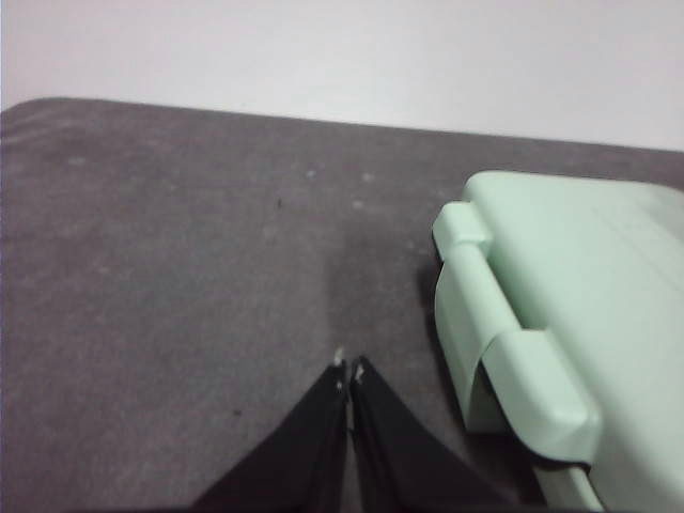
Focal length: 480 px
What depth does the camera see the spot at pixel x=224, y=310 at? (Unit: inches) 12.4 in.
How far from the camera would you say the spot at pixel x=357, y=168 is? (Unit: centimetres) 54.9 cm.
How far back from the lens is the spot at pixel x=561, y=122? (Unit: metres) 0.718 m.
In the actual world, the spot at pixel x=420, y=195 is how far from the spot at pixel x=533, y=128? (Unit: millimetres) 320 mm.
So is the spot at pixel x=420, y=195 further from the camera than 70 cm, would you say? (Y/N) N.
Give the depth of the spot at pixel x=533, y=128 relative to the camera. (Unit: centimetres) 72.1 cm.
